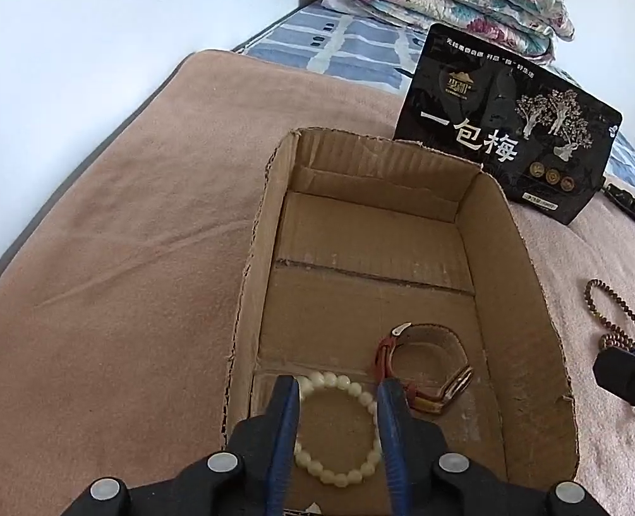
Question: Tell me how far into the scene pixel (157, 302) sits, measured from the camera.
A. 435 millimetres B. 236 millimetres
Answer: B

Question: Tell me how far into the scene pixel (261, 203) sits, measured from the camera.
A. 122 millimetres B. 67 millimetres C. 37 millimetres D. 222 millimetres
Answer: D

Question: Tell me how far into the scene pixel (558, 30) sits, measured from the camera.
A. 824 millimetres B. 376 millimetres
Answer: A

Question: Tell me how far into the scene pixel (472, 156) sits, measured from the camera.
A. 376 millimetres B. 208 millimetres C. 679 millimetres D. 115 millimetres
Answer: A

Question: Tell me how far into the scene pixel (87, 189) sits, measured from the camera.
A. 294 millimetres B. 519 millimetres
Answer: A

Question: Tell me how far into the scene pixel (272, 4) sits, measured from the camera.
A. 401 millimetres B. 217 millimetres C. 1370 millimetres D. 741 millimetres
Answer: D

